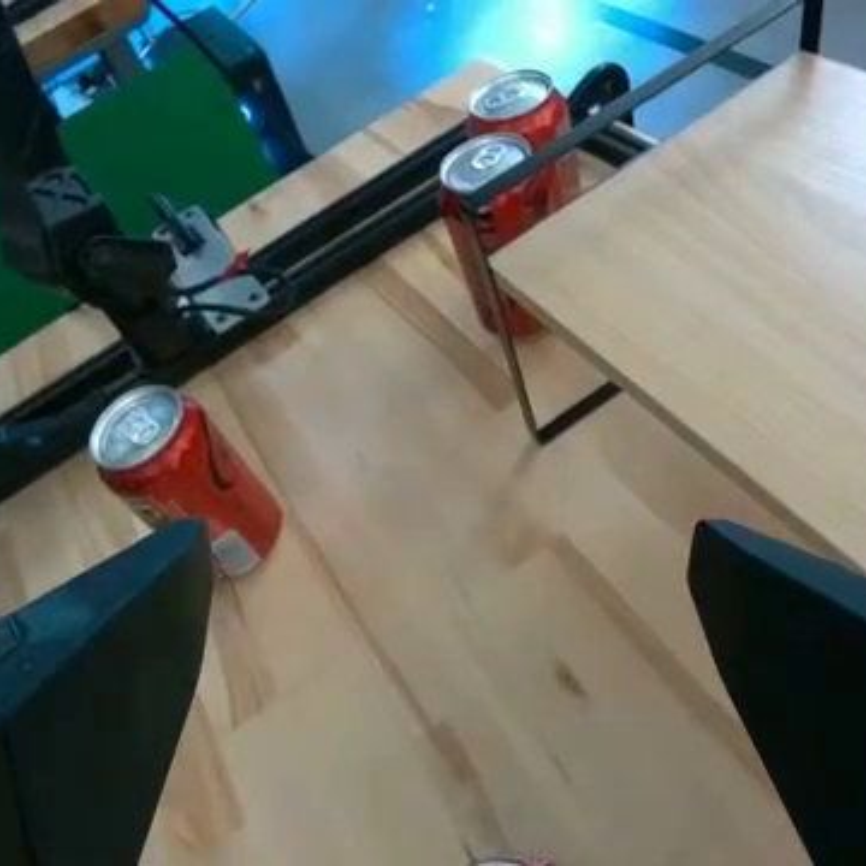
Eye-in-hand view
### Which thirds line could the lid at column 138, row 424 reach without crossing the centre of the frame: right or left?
left

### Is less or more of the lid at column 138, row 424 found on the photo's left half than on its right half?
more

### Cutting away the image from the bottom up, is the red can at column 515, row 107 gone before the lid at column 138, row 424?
no

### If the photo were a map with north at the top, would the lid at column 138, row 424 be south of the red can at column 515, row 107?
yes

